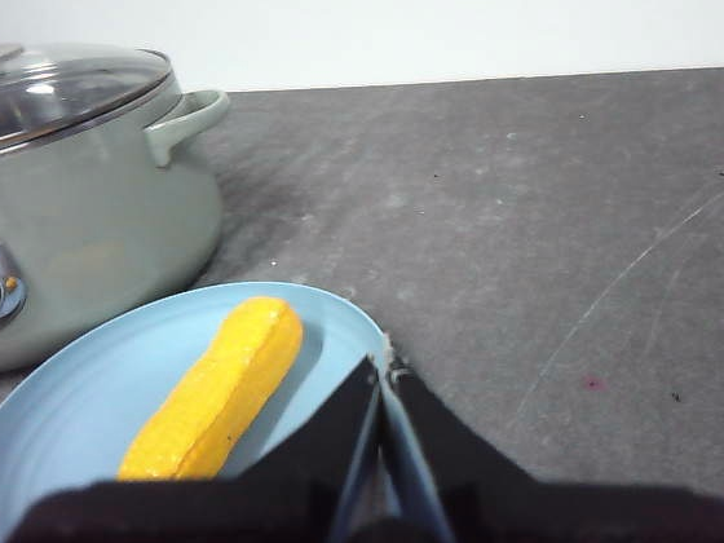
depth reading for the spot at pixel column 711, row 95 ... 58.2 cm
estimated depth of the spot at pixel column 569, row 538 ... 5.3 cm
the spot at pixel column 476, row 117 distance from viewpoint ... 63.0 cm
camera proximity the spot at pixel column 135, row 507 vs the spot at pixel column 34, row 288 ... The spot at pixel column 135, row 507
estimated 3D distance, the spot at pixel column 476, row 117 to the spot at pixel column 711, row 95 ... 23.7 cm
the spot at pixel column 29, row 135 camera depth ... 29.7 cm
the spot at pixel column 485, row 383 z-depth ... 29.9 cm
